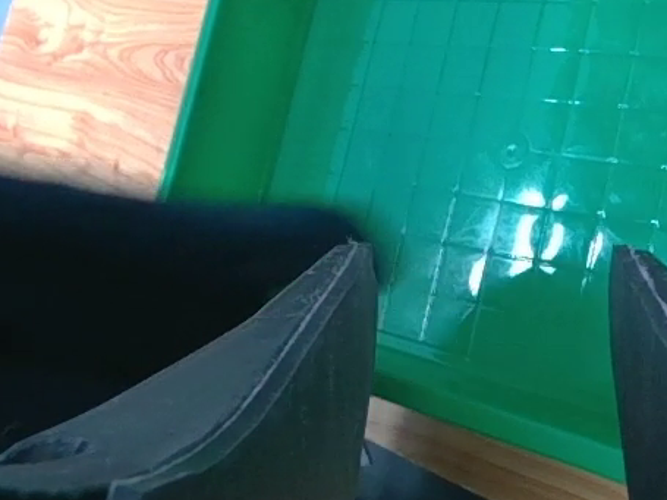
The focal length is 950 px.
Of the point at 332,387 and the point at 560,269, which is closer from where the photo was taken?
the point at 332,387

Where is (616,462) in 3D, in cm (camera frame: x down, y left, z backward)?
(7.5, -10.0, -33.1)

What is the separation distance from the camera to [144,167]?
0.661 meters

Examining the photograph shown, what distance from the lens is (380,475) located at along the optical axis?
0.493 metres

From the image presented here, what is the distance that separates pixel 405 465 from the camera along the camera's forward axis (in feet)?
1.579

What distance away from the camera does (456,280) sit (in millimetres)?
466

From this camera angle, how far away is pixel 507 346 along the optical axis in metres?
0.441

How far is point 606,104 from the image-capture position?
0.421 metres

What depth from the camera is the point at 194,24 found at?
2.139ft

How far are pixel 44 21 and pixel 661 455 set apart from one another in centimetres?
76.6

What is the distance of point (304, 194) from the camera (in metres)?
0.547

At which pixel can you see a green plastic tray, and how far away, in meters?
(579, 90), 0.433 meters

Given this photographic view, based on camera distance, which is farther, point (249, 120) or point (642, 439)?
point (249, 120)

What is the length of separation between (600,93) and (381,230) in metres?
0.140

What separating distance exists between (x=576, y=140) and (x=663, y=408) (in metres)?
0.353

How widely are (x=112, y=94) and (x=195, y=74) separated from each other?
186 mm

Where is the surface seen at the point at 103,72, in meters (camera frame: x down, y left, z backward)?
(-0.131, 0.164, -0.714)

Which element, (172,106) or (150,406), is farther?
(172,106)
